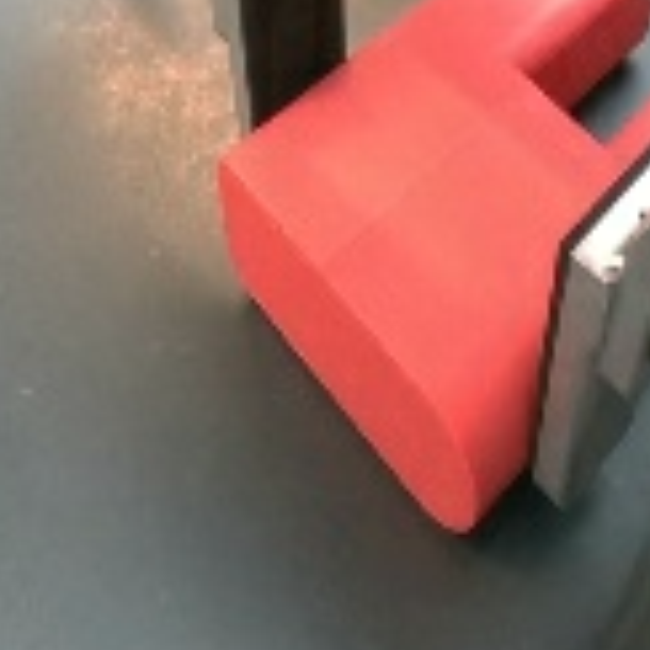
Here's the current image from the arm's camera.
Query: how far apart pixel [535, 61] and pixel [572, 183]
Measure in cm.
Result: ~3 centimeters
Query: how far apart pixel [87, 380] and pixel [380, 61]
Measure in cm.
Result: ~7 centimeters
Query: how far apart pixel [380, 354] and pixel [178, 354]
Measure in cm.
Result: ~4 centimeters
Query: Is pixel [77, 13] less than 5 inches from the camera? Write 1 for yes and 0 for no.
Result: 0
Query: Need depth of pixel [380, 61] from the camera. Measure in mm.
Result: ~166 millimeters
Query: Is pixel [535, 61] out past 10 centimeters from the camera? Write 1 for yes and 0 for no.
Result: 1
